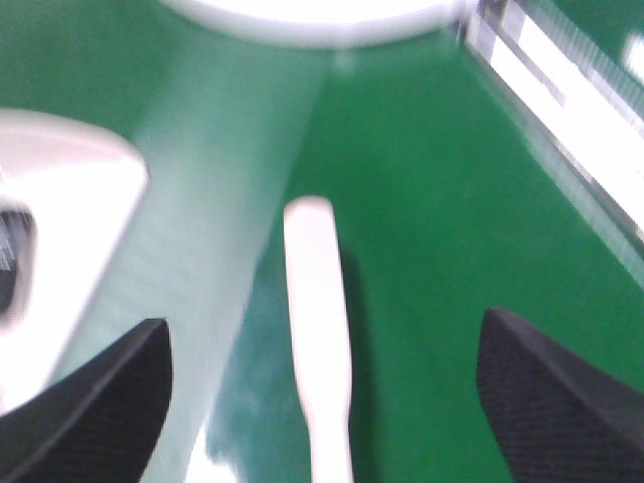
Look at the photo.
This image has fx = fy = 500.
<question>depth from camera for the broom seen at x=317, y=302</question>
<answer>The camera is 13.3 in from the broom seen at x=317, y=302.</answer>
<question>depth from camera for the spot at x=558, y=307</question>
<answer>The camera is 15.3 in from the spot at x=558, y=307.</answer>
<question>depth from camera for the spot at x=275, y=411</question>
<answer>The camera is 14.0 in from the spot at x=275, y=411.</answer>
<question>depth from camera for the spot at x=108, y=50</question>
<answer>The camera is 21.4 in from the spot at x=108, y=50.</answer>
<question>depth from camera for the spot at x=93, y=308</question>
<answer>The camera is 15.7 in from the spot at x=93, y=308.</answer>
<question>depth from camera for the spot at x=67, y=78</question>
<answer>The camera is 20.7 in from the spot at x=67, y=78.</answer>
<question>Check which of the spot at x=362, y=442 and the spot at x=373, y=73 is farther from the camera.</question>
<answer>The spot at x=373, y=73 sits farther back.</answer>
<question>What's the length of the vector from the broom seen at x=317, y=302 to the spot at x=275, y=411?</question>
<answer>Around 3.4 in.</answer>
